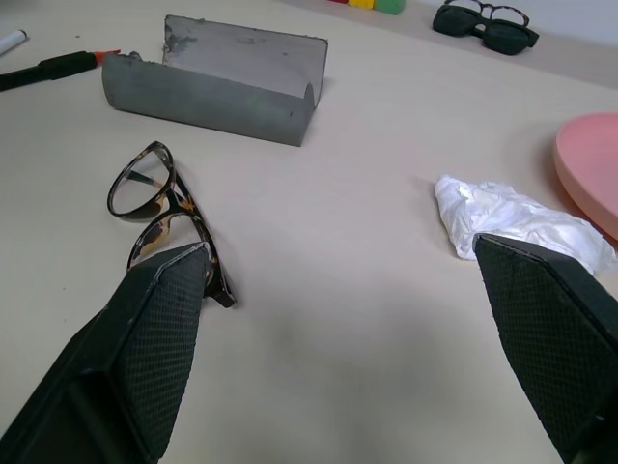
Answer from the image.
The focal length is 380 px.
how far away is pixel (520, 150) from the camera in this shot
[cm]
31.4 centimetres

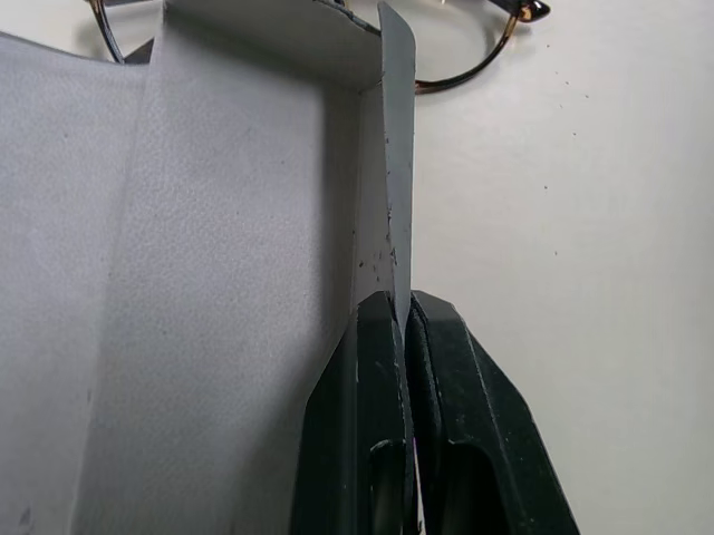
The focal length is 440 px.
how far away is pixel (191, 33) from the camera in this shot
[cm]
12.0 centimetres

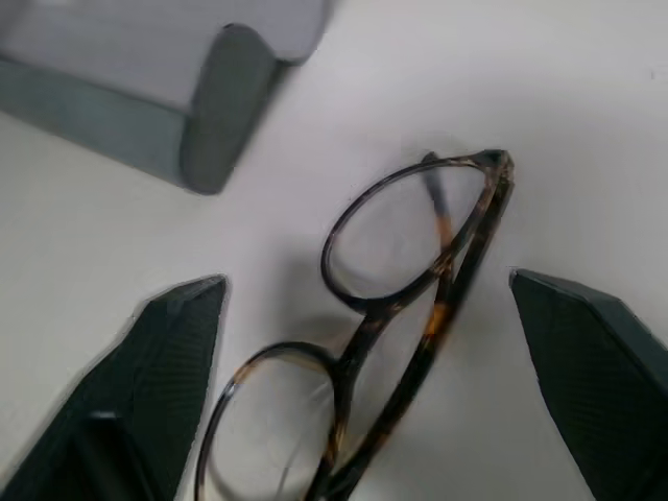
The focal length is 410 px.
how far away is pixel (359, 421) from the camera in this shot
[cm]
11.2 centimetres

